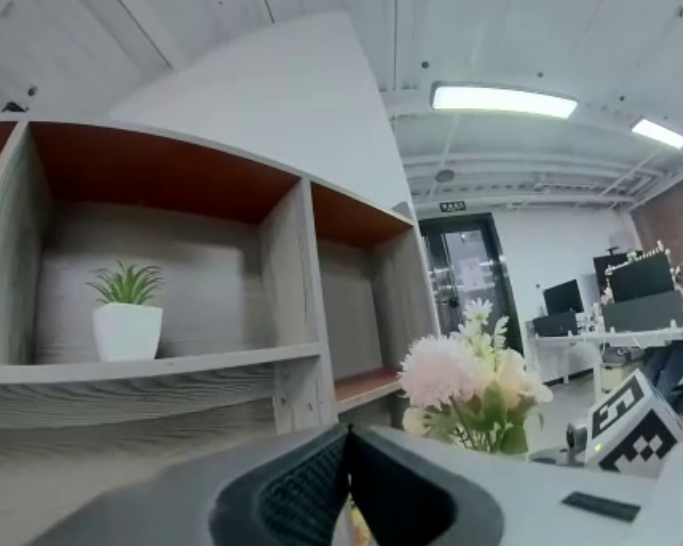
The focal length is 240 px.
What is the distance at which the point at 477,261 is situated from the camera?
10.330ft

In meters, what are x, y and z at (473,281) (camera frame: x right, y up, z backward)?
(1.817, -0.086, -3.092)

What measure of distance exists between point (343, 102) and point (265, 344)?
2.676 ft

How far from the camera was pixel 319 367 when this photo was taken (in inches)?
9.08

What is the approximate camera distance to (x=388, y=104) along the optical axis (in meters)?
1.718

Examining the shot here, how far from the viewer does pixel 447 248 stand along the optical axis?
3.276 metres

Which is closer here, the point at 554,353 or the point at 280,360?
the point at 280,360

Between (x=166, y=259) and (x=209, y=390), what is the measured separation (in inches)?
6.94

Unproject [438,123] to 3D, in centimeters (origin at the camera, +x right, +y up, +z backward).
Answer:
(85.8, 137.5, -197.3)

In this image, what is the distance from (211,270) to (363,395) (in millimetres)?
259

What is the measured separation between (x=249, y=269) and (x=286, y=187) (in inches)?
5.15

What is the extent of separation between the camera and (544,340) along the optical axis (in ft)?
7.647

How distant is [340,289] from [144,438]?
1.251ft

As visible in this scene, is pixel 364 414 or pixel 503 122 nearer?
pixel 364 414

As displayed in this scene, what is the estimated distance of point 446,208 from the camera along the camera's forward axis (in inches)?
108.33

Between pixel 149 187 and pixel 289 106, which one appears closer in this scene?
pixel 149 187

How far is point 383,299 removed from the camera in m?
0.495

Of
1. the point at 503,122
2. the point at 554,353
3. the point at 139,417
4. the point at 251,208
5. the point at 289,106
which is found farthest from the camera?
the point at 554,353

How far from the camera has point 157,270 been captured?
26.4 centimetres

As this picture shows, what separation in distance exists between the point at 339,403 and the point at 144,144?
0.331m

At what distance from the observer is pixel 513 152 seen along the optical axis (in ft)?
7.314

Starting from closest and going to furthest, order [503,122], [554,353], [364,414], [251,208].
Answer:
[251,208], [364,414], [503,122], [554,353]

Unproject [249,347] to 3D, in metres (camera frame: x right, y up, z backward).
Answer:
(-0.129, -0.101, -0.312)
